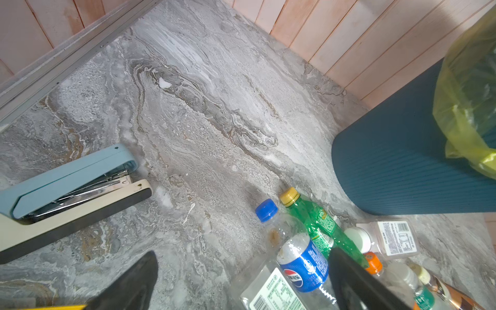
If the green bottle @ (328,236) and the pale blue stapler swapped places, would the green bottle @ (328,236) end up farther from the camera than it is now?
no
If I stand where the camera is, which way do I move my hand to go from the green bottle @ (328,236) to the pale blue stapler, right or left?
left
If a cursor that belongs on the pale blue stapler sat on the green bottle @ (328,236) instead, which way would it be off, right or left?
right
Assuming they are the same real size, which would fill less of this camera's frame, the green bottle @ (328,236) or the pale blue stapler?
the green bottle
